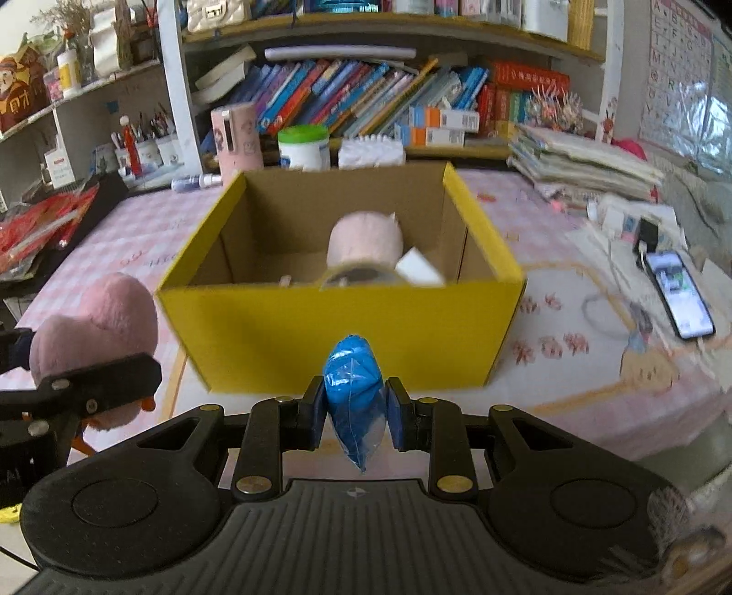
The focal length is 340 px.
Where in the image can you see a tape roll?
(359, 277)

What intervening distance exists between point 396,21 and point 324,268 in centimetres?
52.9

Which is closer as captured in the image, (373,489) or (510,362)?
(373,489)

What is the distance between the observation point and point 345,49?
550mm

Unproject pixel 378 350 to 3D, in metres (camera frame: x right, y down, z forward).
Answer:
(0.017, 0.032, 0.235)

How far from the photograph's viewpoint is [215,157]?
0.67 metres

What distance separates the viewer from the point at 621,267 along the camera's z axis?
390mm

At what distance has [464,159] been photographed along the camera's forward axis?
68.6 cm

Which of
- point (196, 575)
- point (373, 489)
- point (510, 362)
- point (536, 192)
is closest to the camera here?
point (196, 575)

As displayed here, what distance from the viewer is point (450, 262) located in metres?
0.37

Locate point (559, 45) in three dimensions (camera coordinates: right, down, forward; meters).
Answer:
(0.440, -0.556, 0.471)

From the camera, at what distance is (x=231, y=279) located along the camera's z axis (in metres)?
0.34

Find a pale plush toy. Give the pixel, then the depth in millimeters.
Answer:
(366,240), 323 millimeters

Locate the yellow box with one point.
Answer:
(343, 330)

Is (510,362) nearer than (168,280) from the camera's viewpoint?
No

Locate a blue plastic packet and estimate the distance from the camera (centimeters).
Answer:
(355, 394), 11.8 centimeters

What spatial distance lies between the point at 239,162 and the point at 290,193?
0.879 feet

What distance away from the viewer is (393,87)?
628mm

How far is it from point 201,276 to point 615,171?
2.209 ft

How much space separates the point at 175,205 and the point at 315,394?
2.048ft

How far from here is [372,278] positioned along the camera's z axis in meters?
0.27
